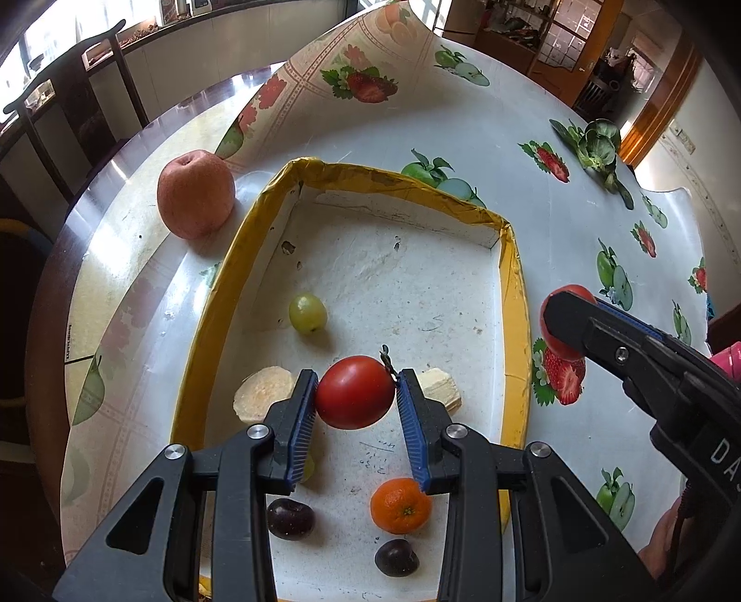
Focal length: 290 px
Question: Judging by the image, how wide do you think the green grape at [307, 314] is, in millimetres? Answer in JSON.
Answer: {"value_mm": 23}

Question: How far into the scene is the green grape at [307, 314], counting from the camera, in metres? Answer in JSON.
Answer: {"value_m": 0.173}

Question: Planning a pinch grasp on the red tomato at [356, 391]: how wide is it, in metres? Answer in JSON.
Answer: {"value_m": 0.032}

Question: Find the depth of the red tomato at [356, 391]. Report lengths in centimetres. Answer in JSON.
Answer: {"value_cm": 10.4}

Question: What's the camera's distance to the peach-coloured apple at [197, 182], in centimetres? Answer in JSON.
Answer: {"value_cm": 17.4}

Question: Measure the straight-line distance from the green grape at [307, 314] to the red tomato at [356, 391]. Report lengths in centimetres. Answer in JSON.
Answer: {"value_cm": 8.0}

